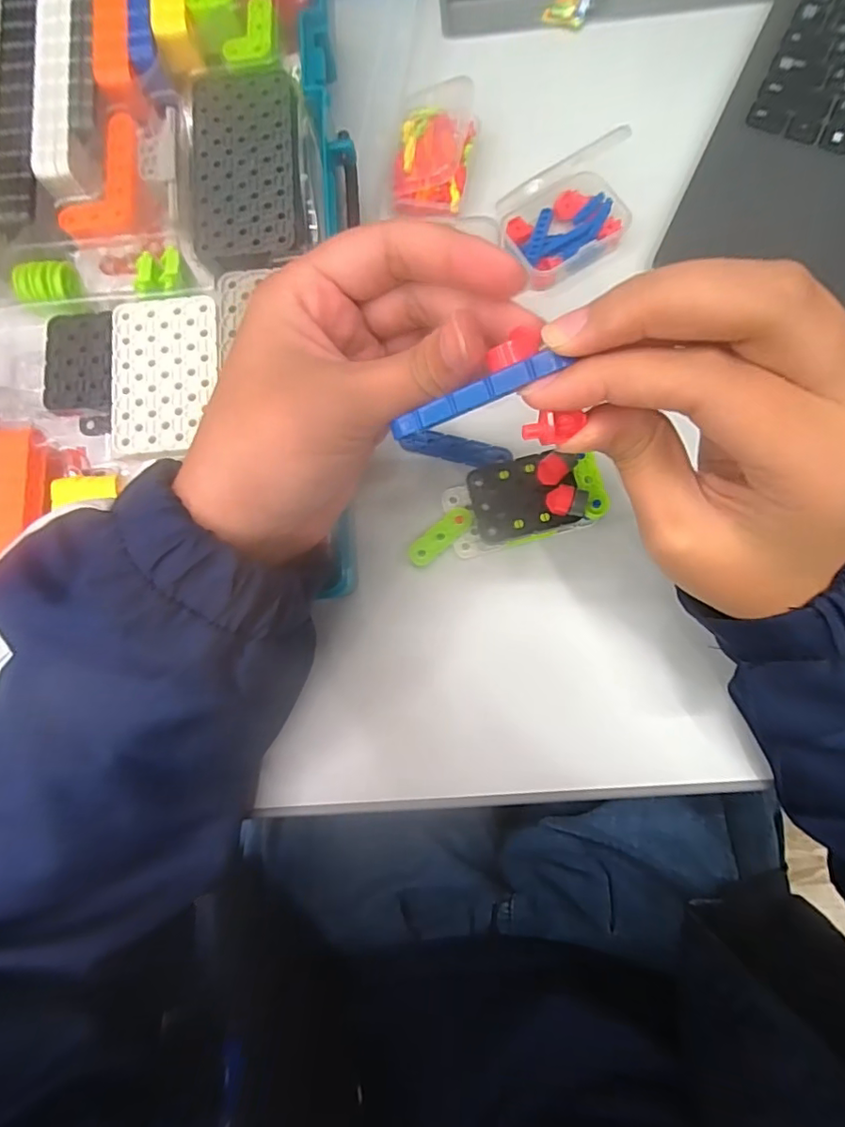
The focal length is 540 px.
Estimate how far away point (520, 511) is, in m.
0.256
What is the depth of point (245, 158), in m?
0.265
